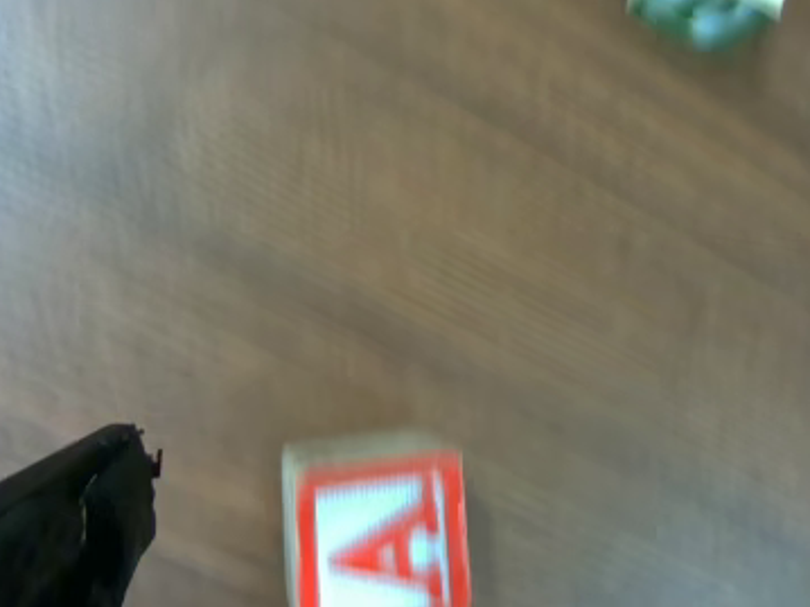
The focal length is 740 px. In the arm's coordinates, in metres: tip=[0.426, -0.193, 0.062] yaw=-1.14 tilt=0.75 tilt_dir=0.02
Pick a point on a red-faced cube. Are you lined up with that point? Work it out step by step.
Red-faced cube: pixel (373, 502)
Where the gripper would land, going straight down: (397, 425)
Error right in the picture ~ -0.010 m
Error up in the picture ~ -0.010 m
Picture right, in the arm's axes = (cos(yaw), sin(yaw)) = (cos(-1.14), sin(-1.14)) = (0.418, -0.909)
Picture up, in the arm's axes = (-sin(yaw), cos(yaw)) = (0.909, 0.418)
Move = error right * picture right + error up * picture up = -0.010 * (0.418, -0.909) + (-0.010) * (0.909, 0.418) = (-0.013, 0.005) m
Target = tip + move = (0.426, -0.193) + (-0.013, 0.005) = (0.413, -0.188) m
Length of the move = sqrt((-0.013)**2 + 0.005**2) = 0.014 m
Lined up (within 0.02 m)? 0.014 < 0.02, so yes
